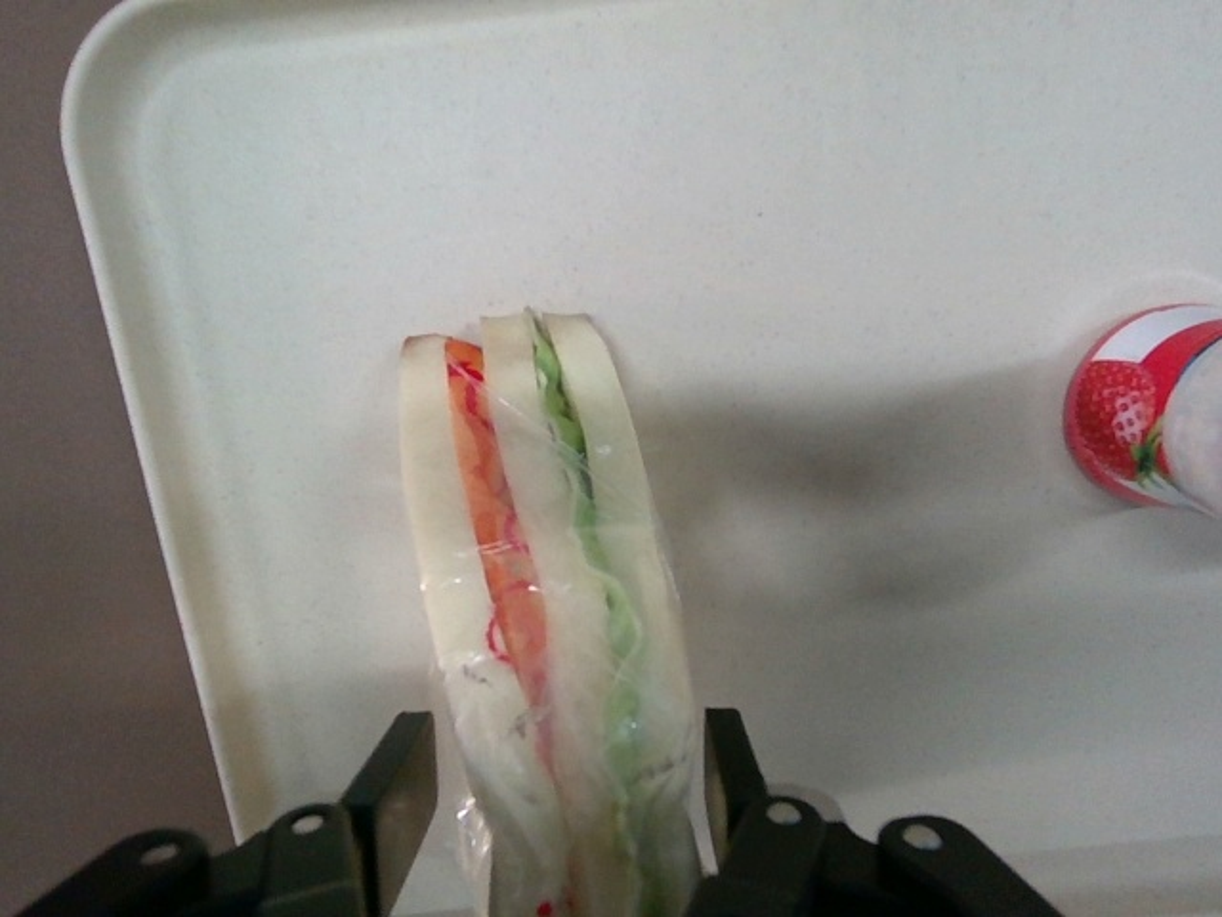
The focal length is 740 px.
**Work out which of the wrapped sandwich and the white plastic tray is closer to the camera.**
the wrapped sandwich

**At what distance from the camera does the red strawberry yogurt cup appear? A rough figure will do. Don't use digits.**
sixteen centimetres

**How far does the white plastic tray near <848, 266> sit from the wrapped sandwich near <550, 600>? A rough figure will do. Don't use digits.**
eleven centimetres

